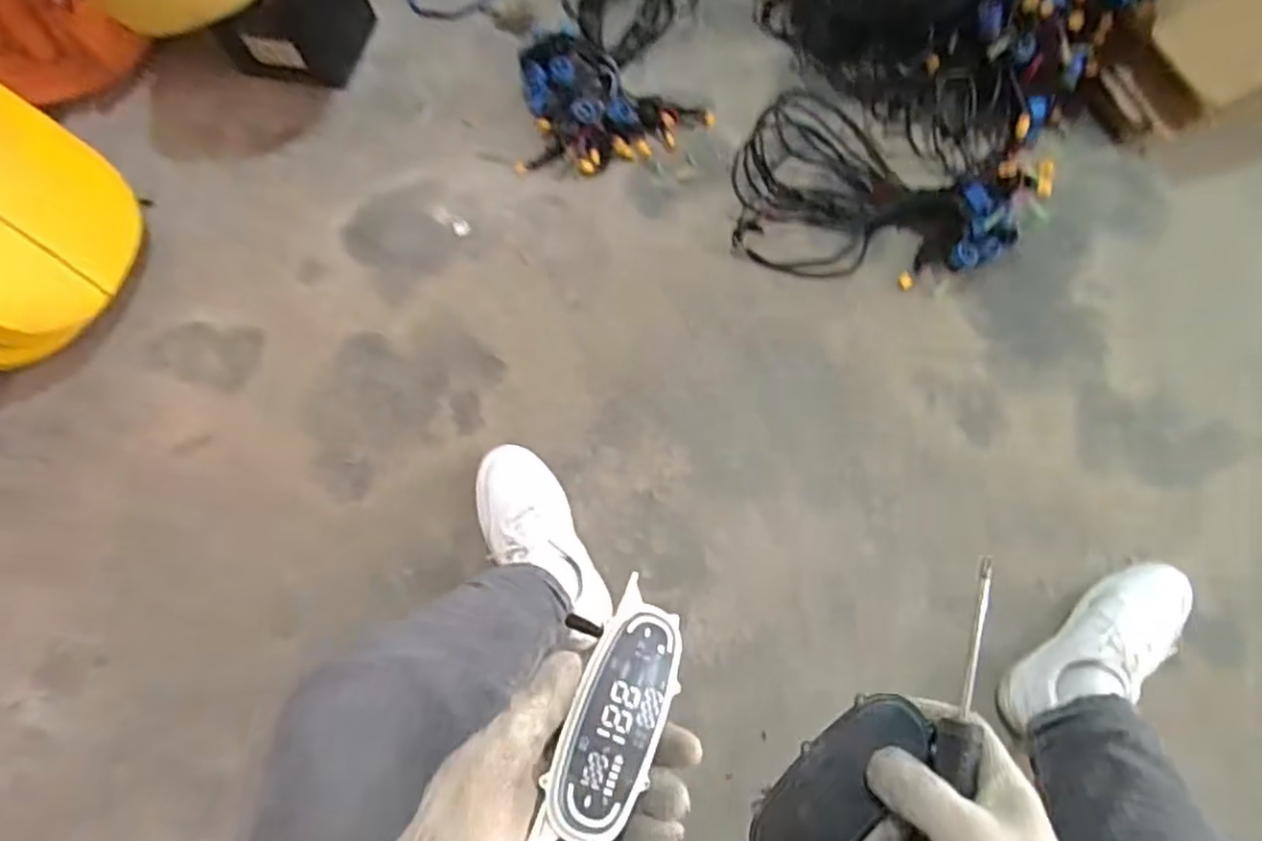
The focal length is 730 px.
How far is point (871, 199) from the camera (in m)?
0.881
